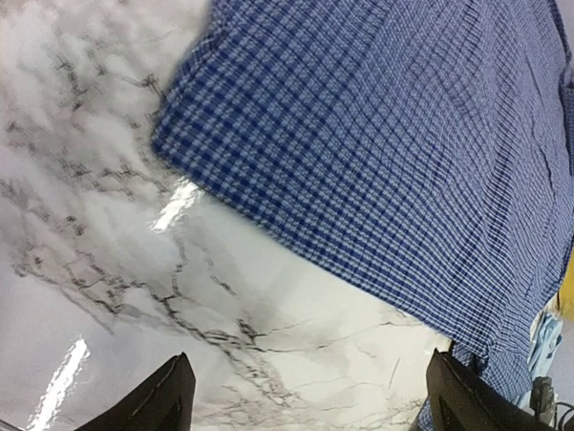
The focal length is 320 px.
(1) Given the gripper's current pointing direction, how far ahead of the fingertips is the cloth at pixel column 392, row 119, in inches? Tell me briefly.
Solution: Roughly 4.6 inches ahead of the tips.
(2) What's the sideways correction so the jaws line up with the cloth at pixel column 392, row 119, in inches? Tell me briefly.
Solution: Roughly 1.8 inches to the right for the cloth at pixel column 392, row 119.
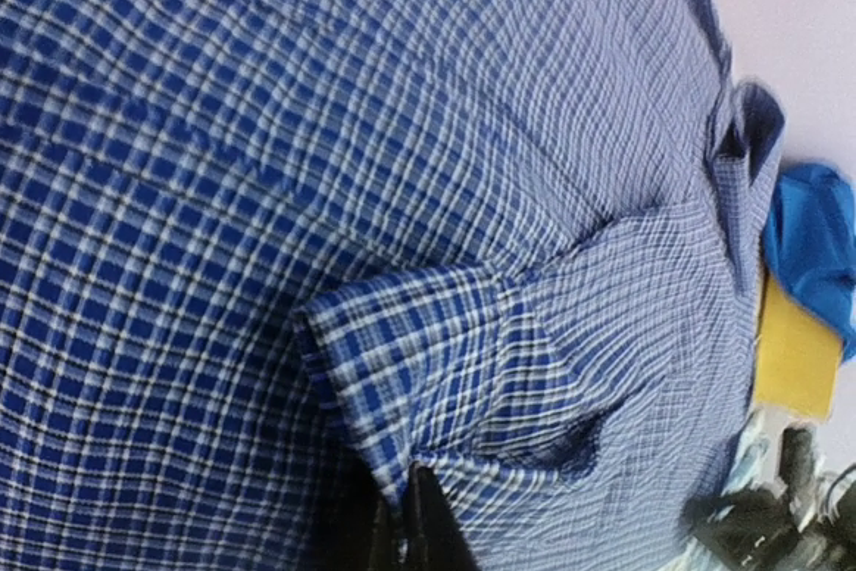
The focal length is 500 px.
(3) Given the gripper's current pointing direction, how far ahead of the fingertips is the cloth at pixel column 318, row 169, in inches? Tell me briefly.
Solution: Roughly 1.8 inches ahead of the tips.
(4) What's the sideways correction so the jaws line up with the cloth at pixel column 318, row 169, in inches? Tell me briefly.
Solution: Roughly 0.7 inches to the left for the cloth at pixel column 318, row 169.
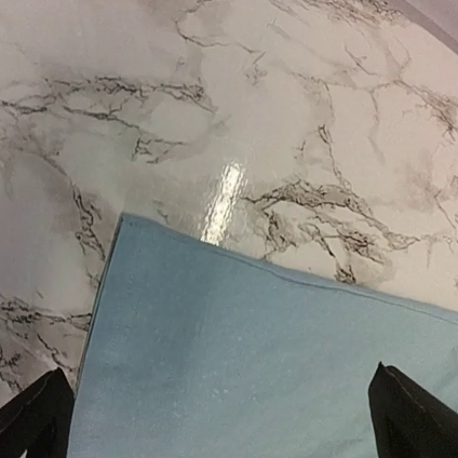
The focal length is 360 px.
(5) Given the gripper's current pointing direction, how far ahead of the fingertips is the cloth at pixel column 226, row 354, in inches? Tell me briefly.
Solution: Roughly 3.7 inches ahead of the tips.
